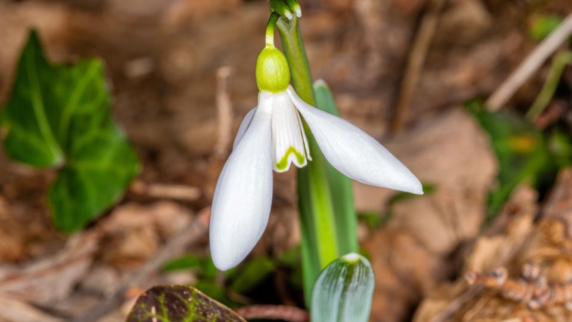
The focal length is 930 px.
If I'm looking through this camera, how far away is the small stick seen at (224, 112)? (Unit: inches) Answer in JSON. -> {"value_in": 6.7}
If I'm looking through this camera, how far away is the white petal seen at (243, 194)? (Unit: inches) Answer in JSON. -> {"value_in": 4.4}
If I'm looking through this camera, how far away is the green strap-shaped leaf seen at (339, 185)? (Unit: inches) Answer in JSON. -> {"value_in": 5.3}
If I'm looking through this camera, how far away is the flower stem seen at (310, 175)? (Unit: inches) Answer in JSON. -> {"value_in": 5.1}
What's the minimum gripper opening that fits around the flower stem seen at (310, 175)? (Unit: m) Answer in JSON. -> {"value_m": 0.004}
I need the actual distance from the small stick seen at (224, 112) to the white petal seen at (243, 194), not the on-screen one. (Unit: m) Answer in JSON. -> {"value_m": 0.061}
